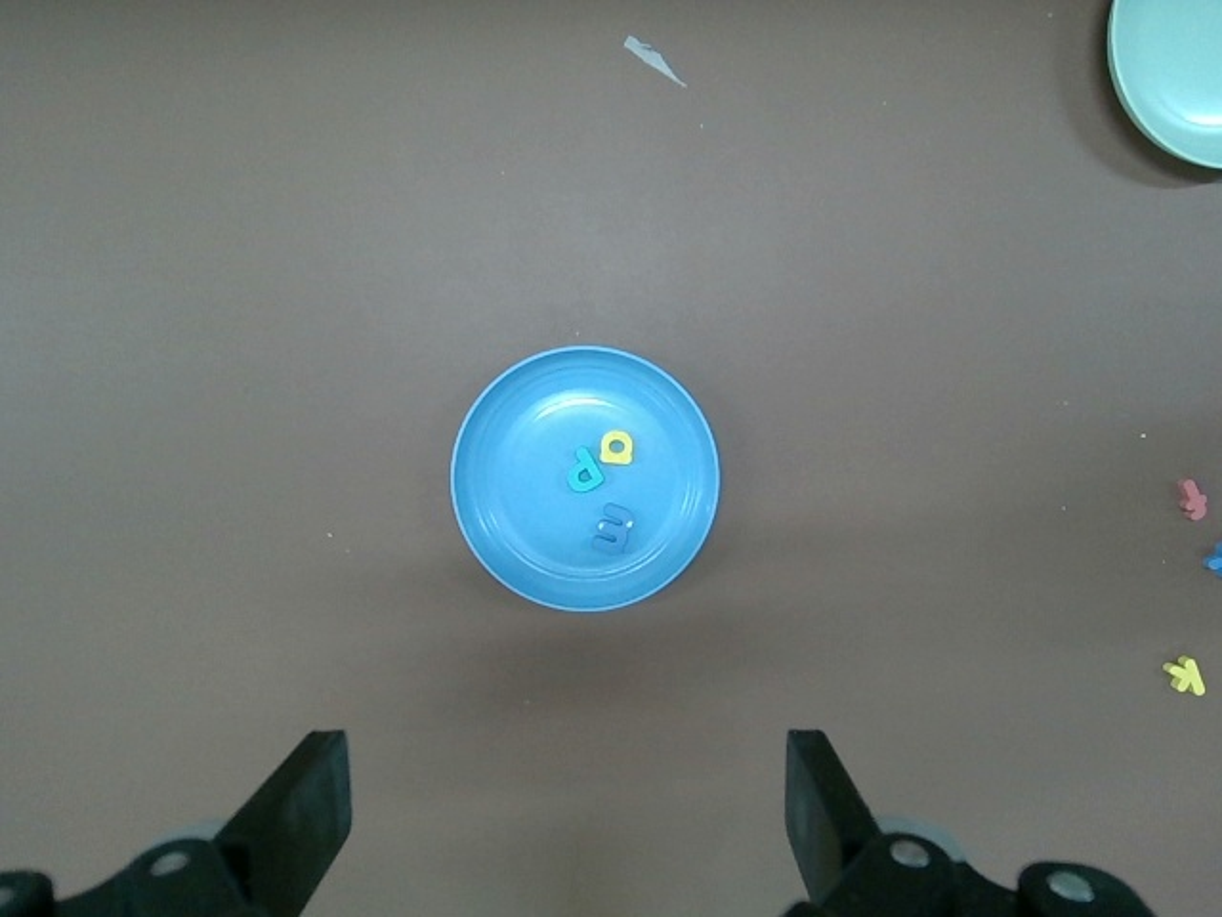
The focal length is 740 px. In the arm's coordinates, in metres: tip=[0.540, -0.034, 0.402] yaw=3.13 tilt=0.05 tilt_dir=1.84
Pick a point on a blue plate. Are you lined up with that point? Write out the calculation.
Blue plate: pixel (583, 526)
Going straight down, the gripper lands at: (596, 476)
Gap right in the picture ≈ -0.011 m
Gap up in the picture ≈ -0.039 m
Picture right, in the arm's axes = (cos(yaw), sin(yaw)) = (cos(3.13), sin(3.13)) = (-1.000, 0.012)
Picture up, in the arm's axes = (-sin(yaw), cos(yaw)) = (-0.012, -1.000)
Move = gap right × picture right + gap up × picture up = -0.011 × (-1.000, 0.012) + (-0.039) × (-0.012, -1.000) = (0.011, 0.039) m
Target = tip + move = (0.540, -0.034) + (0.011, 0.039) = (0.551, 0.005) m
Length of the move = √(0.011² + 0.039²) = 0.041 m
Lined up (within 0.02 m)? 0.041 ≥ 0.02, so no
